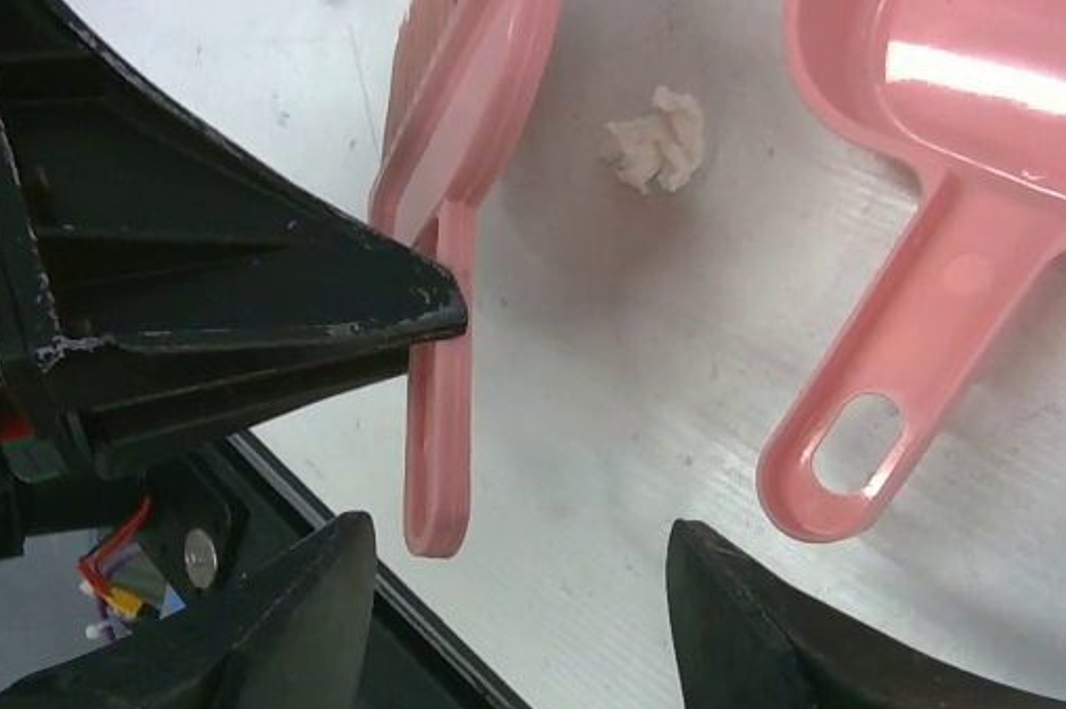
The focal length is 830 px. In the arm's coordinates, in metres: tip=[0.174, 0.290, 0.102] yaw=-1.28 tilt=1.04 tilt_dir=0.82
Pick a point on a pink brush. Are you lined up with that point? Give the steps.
Pink brush: pixel (479, 32)
Going straight down, the gripper lands at: (765, 494)
Error right in the picture ≈ -0.030 m
Error up in the picture ≈ 0.106 m
Picture right, in the arm's axes = (cos(yaw), sin(yaw)) = (cos(-1.28), sin(-1.28)) = (0.287, -0.958)
Picture up, in the arm's axes = (-sin(yaw), cos(yaw)) = (0.958, 0.287)
Move = error right × picture right + error up × picture up = -0.030 × (0.287, -0.958) + 0.106 × (0.958, 0.287) = (0.093, 0.059) m
New position = tip + move = (0.174, 0.290) + (0.093, 0.059) = (0.267, 0.349) m
Length of the move = √(0.093² + 0.059²) = 0.110 m
Lined up (within 0.02 m)? 0.110 ≥ 0.02, so no
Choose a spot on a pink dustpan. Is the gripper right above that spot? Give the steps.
Pink dustpan: pixel (1029, 68)
Going straight down, the gripper lands at: (765, 494)
Error right in the picture ≈ 0.063 m
Error up in the picture ≈ 0.100 m
Picture right, in the arm's axes = (cos(yaw), sin(yaw)) = (cos(-1.28), sin(-1.28)) = (0.287, -0.958)
Picture up, in the arm's axes = (-sin(yaw), cos(yaw)) = (0.958, 0.287)
Move = error right × picture right + error up × picture up = 0.063 × (0.287, -0.958) + 0.100 × (0.958, 0.287) = (0.114, -0.032) m
New position = tip + move = (0.174, 0.290) + (0.114, -0.032) = (0.288, 0.258) m
Length of the move = √(0.114² + (-0.032)²) = 0.118 m
Lined up (within 0.02 m)? 0.118 ≥ 0.02, so no
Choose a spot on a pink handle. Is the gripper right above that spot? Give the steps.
Pink handle: pixel (976, 246)
Going straight down, the gripper lands at: (765, 494)
Error right in the picture ≈ 0.059 m
Error up in the picture ≈ 0.057 m
Picture right, in the arm's axes = (cos(yaw), sin(yaw)) = (cos(-1.28), sin(-1.28)) = (0.287, -0.958)
Picture up, in the arm's axes = (-sin(yaw), cos(yaw)) = (0.958, 0.287)
Move = error right × picture right + error up × picture up = 0.059 × (0.287, -0.958) + 0.057 × (0.958, 0.287) = (0.072, -0.040) m
New position = tip + move = (0.174, 0.290) + (0.072, -0.040) = (0.246, 0.250) m
Length of the move = √(0.072² + (-0.040)²) = 0.082 m
Lined up (within 0.02 m)? 0.082 ≥ 0.02, so no
